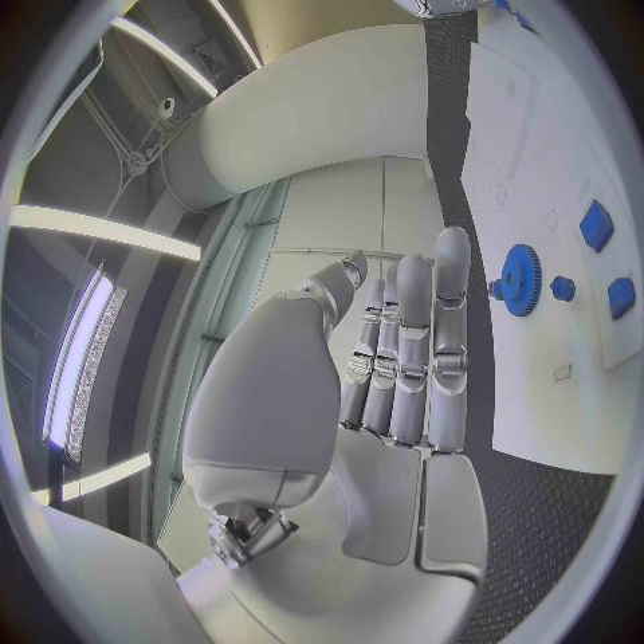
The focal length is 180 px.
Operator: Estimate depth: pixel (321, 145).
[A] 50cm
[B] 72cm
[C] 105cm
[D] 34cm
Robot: C
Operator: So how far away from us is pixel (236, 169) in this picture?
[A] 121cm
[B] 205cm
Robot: A
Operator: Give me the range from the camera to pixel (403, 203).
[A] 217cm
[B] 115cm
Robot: B
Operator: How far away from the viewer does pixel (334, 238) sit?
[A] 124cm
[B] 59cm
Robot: A
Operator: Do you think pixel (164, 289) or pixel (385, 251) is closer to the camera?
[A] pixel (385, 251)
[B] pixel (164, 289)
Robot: A
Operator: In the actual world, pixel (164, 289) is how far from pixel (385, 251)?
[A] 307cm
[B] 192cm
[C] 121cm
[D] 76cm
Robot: B
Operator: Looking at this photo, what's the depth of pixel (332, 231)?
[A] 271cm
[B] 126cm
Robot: B
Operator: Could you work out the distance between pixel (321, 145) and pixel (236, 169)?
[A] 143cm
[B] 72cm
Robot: B
